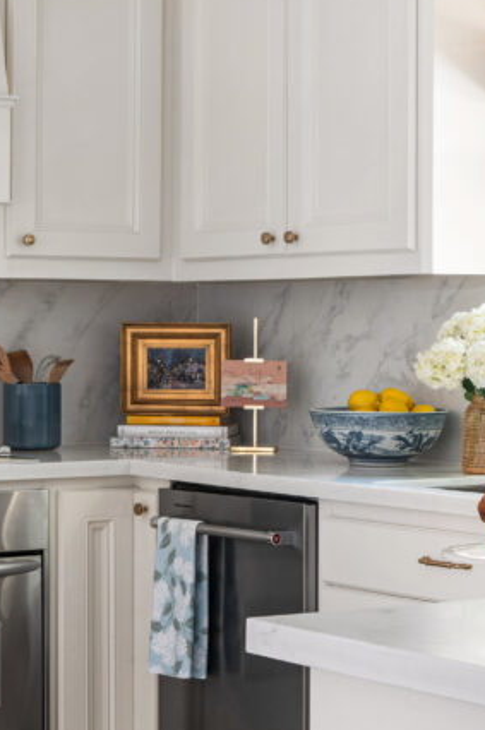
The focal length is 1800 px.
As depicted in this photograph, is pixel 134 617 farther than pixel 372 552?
Yes

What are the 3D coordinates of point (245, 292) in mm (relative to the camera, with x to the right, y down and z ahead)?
(9, -209, 5152)

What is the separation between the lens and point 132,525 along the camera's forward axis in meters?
4.53

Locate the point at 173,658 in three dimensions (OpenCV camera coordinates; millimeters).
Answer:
(-161, 689, 4206)

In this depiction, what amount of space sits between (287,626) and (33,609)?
236cm

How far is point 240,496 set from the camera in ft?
13.7

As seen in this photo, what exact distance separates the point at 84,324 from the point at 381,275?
114cm

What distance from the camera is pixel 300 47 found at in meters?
4.45

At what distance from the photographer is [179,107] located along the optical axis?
484 centimetres

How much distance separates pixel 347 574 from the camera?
3.89 m

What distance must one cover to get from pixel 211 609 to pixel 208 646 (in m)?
0.09

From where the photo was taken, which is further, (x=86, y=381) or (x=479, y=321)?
(x=86, y=381)

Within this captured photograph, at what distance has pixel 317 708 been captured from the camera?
2.12 meters

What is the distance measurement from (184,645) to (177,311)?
141cm

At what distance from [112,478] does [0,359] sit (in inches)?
20.1

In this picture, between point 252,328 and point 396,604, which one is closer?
point 396,604

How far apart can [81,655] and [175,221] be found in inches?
47.6

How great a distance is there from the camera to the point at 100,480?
4479 mm

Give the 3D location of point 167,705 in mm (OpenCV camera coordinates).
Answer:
(-185, 833, 4388)

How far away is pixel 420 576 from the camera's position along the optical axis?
12.2ft

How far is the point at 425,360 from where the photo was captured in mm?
4104
